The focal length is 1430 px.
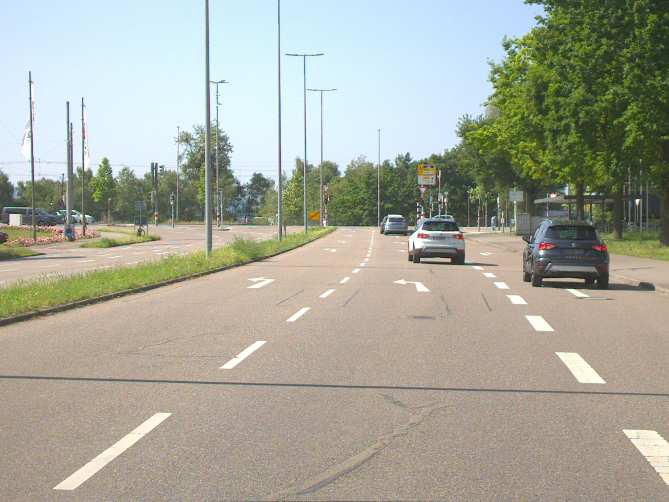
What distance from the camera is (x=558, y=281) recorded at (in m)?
31.6

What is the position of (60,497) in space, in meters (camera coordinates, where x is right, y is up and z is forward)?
(-1.48, -1.32, 7.72)

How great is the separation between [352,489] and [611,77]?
54732 millimetres

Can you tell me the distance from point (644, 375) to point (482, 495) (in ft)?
21.6

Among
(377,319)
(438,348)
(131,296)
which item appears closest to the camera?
(438,348)

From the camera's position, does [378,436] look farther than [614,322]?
No

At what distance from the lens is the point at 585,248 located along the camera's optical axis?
31.7 m

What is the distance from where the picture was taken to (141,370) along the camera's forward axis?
13.7m

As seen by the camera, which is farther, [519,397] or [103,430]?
[519,397]

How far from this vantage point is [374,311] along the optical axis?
21962 millimetres

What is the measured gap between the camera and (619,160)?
6549 centimetres

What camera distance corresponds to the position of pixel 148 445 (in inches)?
377

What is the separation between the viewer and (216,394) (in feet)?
39.9

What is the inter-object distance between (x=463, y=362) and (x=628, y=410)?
3.65 metres

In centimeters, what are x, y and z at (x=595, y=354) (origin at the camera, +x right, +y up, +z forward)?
(295, -116, 1621)

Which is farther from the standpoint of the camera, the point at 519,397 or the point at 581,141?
the point at 581,141

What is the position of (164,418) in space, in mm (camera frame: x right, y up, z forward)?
(-1251, -1229, 10549)

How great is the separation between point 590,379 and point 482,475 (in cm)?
541

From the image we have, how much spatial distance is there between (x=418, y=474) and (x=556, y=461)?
1.11m

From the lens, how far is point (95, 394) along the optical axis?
38.9 feet

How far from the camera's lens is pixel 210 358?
1484 centimetres

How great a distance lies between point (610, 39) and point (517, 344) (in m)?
36.5

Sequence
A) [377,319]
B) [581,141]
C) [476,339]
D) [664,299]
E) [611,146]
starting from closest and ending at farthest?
[476,339], [377,319], [664,299], [581,141], [611,146]
